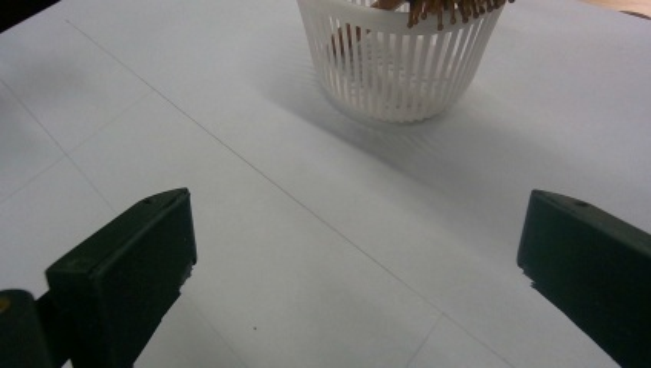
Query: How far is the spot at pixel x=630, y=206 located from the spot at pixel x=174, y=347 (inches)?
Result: 11.2 in.
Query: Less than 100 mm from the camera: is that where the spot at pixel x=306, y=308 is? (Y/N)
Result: N.
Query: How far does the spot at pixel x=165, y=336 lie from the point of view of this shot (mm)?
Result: 197 mm.
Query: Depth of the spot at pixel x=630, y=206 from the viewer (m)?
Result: 0.201 m.
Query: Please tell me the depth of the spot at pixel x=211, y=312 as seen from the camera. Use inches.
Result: 7.9 in.
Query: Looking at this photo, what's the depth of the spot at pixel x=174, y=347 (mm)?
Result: 193 mm.
